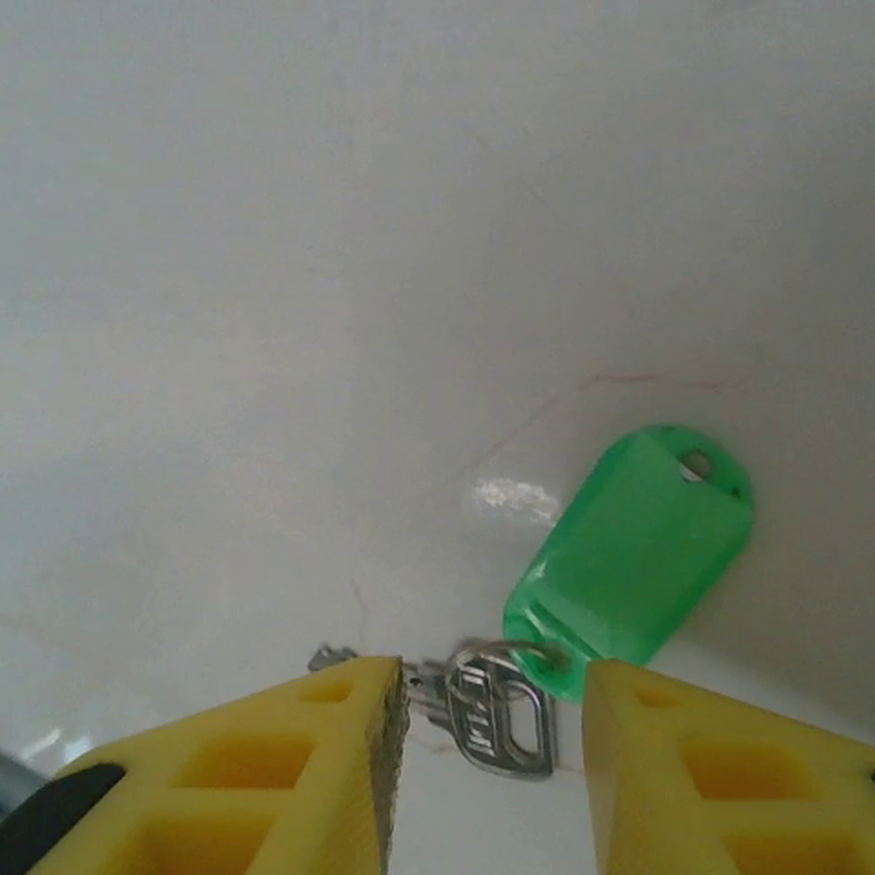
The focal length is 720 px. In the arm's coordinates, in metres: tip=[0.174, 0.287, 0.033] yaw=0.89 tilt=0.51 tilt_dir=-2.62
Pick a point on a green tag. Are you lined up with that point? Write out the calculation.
Green tag: pixel (657, 524)
Spot straight below the gripper: (549, 629)
Offset right in the image ≈ 0.015 m
Offset up in the image ≈ 0.020 m
Image right, in the arm's axes = (cos(yaw), sin(yaw)) = (cos(0.89), sin(0.89)) = (0.629, 0.777)
Image up, in the arm's axes = (-sin(yaw), cos(yaw)) = (-0.777, 0.629)
Move = offset right × image right + offset up × image up = 0.015 × (0.629, 0.777) + 0.020 × (-0.777, 0.629) = (-0.006, 0.024) m
Goal = tip + move = (0.174, 0.287) + (-0.006, 0.024) = (0.168, 0.311) m
Length of the move = √((-0.006)² + 0.024²) = 0.025 m
Lined up (within 0.02 m)? 0.025 ≥ 0.02, so no
